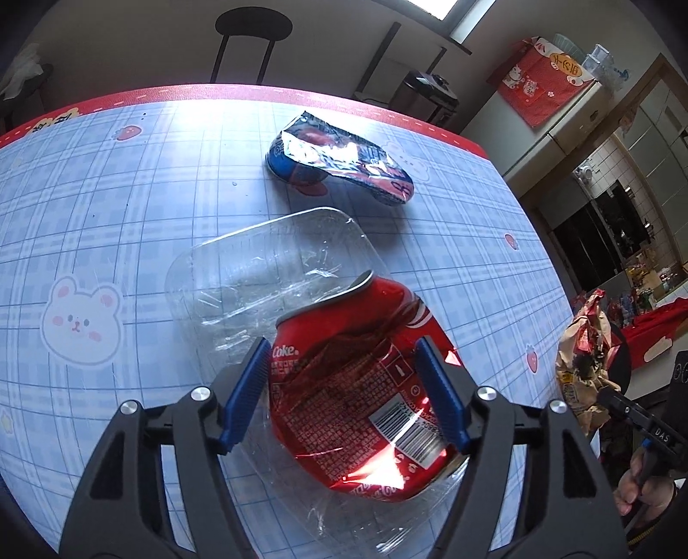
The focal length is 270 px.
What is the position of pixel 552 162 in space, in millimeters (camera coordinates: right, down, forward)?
(1355, -741, 1199)

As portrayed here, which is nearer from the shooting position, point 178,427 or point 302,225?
point 178,427

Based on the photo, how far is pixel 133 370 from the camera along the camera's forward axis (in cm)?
9.6

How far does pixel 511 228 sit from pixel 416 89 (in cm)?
88.2

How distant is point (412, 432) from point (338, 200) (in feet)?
0.549

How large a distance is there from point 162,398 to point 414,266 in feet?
0.620

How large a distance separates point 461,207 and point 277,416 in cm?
28.0

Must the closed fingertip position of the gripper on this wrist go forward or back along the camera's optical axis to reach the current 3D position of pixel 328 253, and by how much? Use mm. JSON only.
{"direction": "forward", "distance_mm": 45}

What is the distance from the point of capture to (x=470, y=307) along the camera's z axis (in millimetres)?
207

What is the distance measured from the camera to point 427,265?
0.208m

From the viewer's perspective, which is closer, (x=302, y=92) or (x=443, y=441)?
(x=443, y=441)

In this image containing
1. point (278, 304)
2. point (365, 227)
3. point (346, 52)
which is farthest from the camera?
point (346, 52)

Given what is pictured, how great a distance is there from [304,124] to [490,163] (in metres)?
0.397

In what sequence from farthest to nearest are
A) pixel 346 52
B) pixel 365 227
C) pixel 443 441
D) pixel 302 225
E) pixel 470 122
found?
pixel 470 122, pixel 346 52, pixel 365 227, pixel 302 225, pixel 443 441

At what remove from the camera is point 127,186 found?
13.4cm

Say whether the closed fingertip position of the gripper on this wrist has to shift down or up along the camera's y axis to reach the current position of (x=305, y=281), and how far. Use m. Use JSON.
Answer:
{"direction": "up", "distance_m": 0.032}

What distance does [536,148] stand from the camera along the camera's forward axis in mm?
1051

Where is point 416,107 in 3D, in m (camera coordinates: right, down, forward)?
(0.300, -0.705, 0.913)

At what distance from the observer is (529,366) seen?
0.209 m

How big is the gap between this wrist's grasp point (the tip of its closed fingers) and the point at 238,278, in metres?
0.069

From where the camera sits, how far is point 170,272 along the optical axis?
0.414 feet

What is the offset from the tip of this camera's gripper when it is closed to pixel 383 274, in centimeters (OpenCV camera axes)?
(2.8, -3.6, 5.4)

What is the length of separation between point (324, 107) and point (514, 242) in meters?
0.300

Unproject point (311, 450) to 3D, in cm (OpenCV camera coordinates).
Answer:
(-1.3, 6.9, 8.8)

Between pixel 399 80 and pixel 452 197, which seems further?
pixel 399 80

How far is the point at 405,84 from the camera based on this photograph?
88.2 centimetres

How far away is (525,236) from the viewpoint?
1.089 feet
